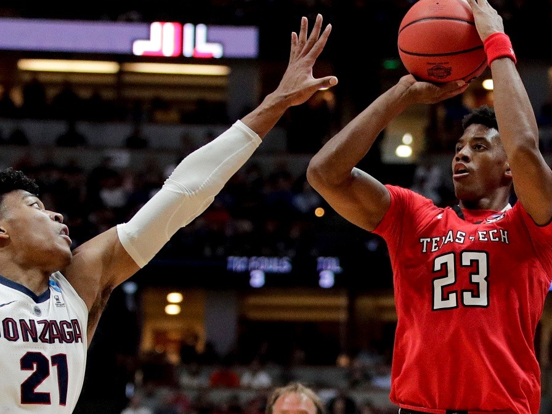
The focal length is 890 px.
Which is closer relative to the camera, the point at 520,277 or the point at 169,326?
the point at 520,277

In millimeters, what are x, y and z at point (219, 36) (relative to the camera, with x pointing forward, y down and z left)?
(17645, -3386, 1129)

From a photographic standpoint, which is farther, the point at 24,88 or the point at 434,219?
the point at 24,88

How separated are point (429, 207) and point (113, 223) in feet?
41.1

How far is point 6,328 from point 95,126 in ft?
56.3

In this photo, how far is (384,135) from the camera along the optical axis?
20.0 metres

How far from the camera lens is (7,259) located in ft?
11.2

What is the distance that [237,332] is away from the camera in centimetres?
1929

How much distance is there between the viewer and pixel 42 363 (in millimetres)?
3173

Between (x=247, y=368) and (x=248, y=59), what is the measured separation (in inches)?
337

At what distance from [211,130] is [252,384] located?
6.79m

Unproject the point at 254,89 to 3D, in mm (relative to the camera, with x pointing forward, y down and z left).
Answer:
(21371, -2814, 510)

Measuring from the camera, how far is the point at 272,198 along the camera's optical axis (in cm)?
1730

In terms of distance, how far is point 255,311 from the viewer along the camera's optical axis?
2031 cm

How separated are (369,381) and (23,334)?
491 inches

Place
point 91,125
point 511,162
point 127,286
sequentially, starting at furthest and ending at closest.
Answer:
point 91,125 → point 127,286 → point 511,162

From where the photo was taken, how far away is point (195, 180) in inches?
141

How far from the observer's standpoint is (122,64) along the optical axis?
2255 cm

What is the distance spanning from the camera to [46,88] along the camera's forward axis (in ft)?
74.1

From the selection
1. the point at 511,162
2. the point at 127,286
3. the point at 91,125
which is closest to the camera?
the point at 511,162

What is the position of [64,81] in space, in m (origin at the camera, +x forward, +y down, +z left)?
(22.49, -3.19, 5.35)

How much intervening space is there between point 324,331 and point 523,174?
17280mm

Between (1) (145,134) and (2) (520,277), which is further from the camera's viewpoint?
(1) (145,134)
